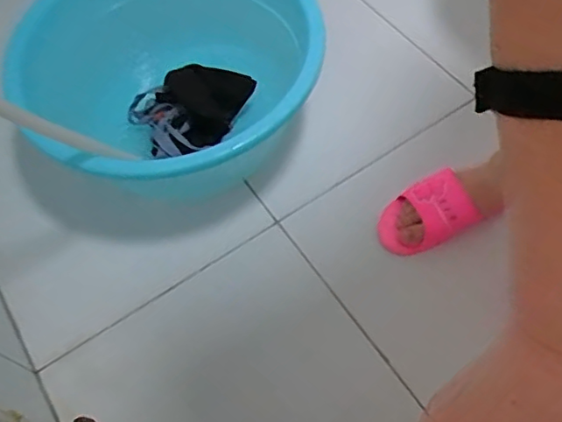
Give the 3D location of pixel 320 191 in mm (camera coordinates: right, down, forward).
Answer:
(61, -30, 901)

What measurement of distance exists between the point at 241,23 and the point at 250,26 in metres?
0.04

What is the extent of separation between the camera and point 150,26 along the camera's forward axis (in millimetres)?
1068

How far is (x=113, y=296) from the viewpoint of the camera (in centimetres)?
81.0

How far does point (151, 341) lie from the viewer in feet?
2.71

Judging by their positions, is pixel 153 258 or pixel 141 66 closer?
pixel 153 258

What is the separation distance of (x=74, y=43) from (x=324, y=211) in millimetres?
445

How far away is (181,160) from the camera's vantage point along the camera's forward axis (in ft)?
2.33

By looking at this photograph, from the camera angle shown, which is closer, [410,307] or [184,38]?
[410,307]

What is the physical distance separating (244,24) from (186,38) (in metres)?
0.19

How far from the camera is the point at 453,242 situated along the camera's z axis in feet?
2.68

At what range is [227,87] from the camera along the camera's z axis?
923 mm

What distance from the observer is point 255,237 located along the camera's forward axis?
869 millimetres

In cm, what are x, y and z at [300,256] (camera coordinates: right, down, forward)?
(3.0, 6.8, 88.3)

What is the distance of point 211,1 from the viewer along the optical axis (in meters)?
1.24

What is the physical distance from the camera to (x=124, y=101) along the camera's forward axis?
105.6cm

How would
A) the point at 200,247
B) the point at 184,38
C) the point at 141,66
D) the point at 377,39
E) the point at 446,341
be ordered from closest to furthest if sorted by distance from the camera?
the point at 446,341 → the point at 200,247 → the point at 141,66 → the point at 184,38 → the point at 377,39

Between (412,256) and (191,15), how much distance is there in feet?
2.27

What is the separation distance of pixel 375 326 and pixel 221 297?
8.76 inches

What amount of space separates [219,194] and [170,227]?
8.8cm

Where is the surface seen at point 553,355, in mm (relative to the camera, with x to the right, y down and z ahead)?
(134, 71, 290)

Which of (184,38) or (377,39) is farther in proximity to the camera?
(377,39)

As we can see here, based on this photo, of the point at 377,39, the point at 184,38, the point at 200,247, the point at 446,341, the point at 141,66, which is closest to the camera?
the point at 446,341
